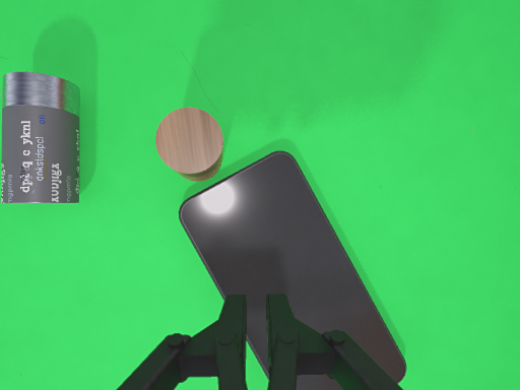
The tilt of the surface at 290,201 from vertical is 90 degrees.
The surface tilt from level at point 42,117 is 26 degrees.
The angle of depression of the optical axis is 83 degrees.
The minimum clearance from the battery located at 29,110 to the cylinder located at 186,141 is 1.8 in.
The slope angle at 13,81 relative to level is 18 degrees.
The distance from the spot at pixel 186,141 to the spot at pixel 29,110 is 3.0 in.
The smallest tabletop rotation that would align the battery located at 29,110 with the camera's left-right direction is 89 degrees.
